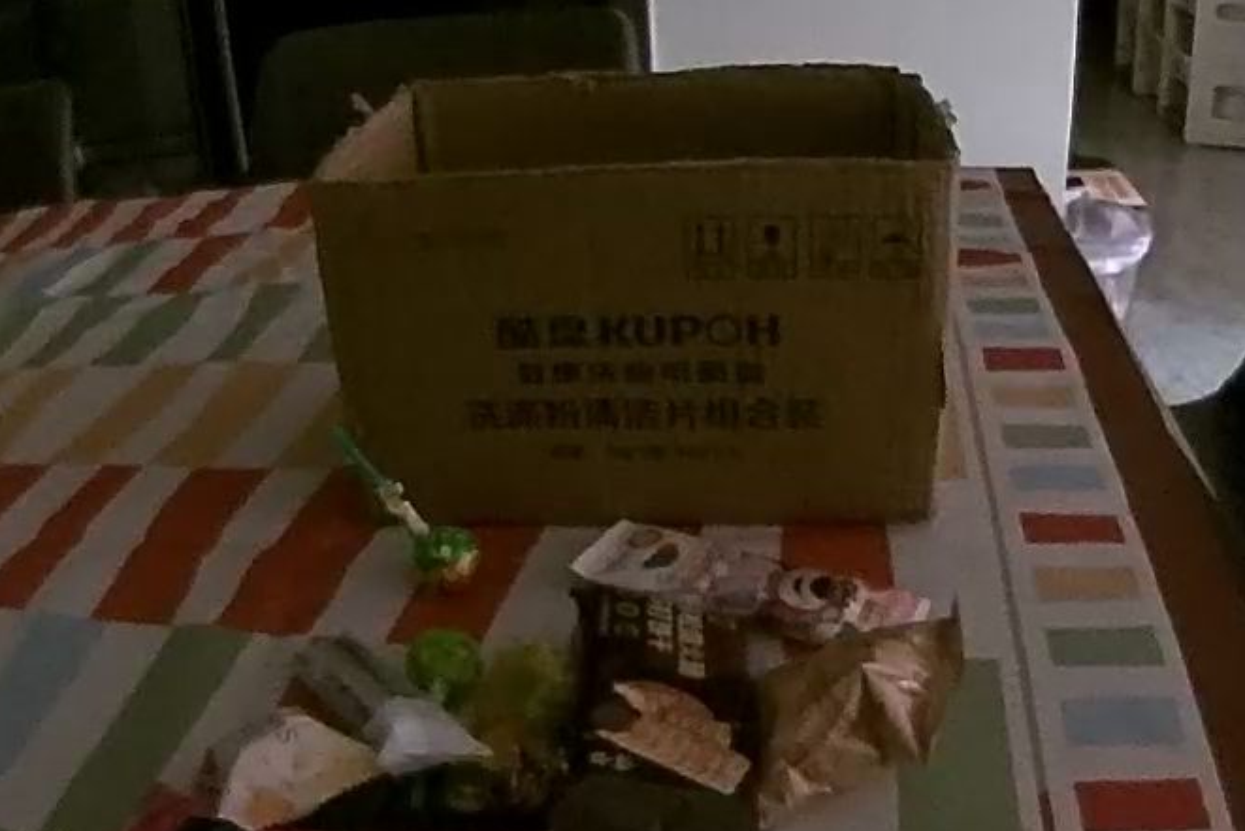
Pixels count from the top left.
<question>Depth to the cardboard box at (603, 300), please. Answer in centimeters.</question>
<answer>The depth is 40.5 cm.</answer>
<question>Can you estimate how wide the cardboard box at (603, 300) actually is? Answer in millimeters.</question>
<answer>I'd say 224 mm.</answer>
